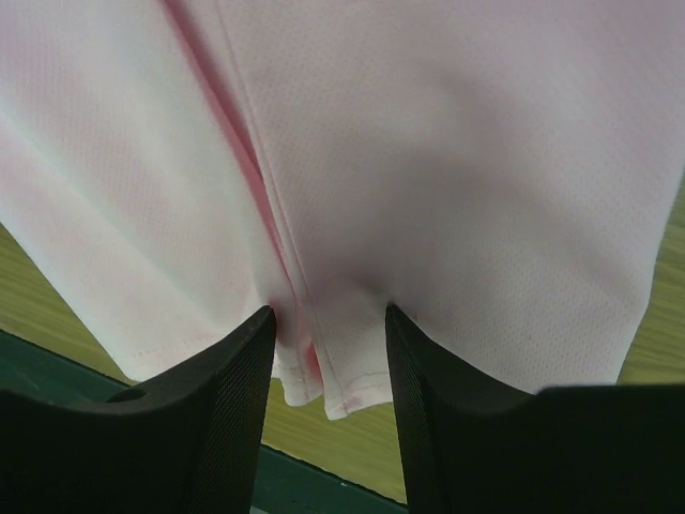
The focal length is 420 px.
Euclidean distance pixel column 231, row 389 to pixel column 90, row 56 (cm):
11.0
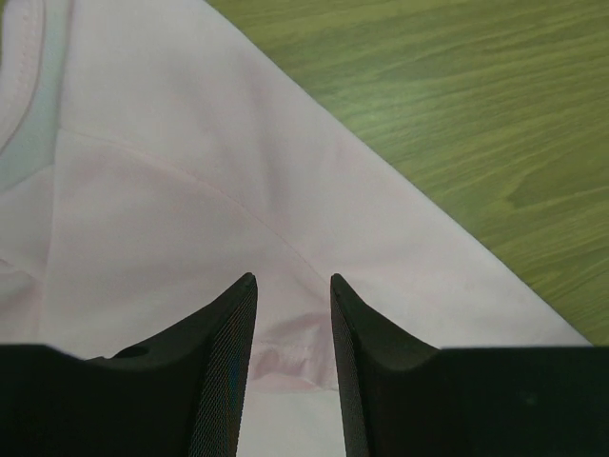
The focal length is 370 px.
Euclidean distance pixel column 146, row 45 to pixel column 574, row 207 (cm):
30.1
